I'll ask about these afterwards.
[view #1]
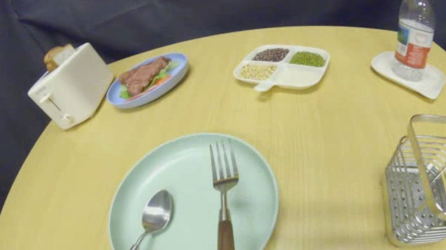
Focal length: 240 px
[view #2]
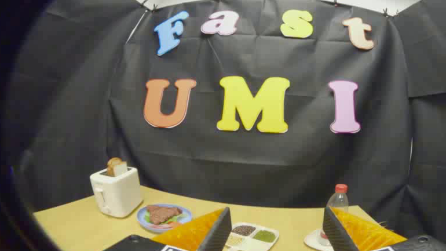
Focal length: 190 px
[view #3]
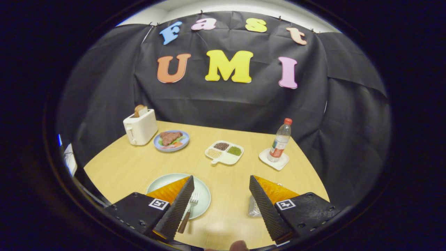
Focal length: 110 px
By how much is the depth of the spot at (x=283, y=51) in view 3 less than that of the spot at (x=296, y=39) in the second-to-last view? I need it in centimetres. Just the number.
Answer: 27.2
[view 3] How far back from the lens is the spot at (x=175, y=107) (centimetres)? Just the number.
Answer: 86.9
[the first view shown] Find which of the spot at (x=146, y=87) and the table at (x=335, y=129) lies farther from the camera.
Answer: spot at (x=146, y=87)
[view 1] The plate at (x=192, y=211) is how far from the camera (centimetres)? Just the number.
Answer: 25.1
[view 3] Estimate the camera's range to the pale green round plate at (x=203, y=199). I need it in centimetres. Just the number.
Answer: 26.1
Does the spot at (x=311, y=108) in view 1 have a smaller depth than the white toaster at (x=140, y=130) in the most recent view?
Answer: yes
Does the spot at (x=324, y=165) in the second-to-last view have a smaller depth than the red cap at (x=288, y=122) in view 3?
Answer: no
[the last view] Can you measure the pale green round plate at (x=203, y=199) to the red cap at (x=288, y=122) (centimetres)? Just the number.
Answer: 43.6
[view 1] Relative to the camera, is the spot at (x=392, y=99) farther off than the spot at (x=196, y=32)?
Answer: no
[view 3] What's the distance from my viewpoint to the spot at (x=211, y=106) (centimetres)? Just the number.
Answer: 85.4
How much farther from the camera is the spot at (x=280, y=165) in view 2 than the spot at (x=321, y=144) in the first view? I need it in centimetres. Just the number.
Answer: 54.4
